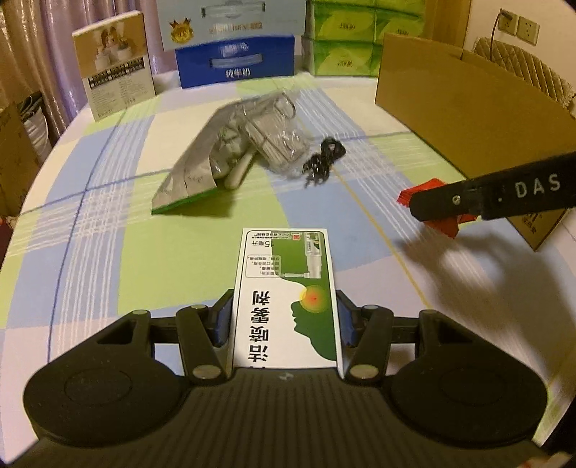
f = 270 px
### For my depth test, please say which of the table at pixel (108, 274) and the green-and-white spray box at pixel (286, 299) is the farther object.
The table

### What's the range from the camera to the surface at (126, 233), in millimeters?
215 mm

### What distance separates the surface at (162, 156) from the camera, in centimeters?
29.5 cm

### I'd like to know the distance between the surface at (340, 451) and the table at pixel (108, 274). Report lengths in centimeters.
21.6 cm

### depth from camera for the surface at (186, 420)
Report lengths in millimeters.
43 mm

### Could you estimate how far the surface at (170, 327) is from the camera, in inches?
3.5 in

